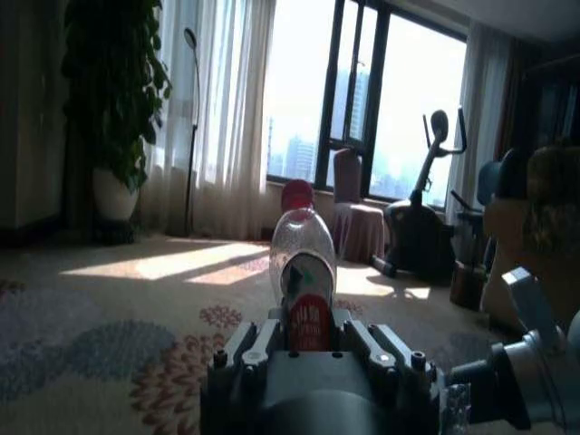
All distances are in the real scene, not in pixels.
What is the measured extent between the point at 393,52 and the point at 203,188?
8.897ft

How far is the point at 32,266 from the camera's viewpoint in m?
1.614

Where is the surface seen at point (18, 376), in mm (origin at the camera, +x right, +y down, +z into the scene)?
(-845, 361, 897)

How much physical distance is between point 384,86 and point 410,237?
5.479ft

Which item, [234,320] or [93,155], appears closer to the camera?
[234,320]

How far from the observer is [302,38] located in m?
3.374

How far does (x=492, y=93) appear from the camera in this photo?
397.9 centimetres

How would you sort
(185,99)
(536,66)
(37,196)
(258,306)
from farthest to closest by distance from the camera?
(536,66)
(185,99)
(37,196)
(258,306)

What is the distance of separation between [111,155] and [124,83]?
379mm

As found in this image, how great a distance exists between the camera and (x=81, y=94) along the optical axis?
2.053 m

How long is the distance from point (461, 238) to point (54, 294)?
12.066 ft

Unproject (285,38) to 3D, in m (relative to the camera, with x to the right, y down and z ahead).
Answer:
(-0.096, -1.531, 3.316)

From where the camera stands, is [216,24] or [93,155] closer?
[93,155]

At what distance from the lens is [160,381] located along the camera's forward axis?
98.2 centimetres

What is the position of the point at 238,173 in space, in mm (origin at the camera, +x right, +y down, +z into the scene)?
(-573, -358, 3042)

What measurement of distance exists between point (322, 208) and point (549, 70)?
3.139 metres

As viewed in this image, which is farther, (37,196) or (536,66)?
(536,66)

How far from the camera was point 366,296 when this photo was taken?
2.105 m

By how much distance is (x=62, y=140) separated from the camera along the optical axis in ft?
7.486

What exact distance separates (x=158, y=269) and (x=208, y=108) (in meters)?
1.478

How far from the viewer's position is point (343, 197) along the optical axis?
11.259 ft

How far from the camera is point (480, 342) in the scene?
172.0cm

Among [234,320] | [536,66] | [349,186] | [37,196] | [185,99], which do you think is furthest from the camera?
[536,66]
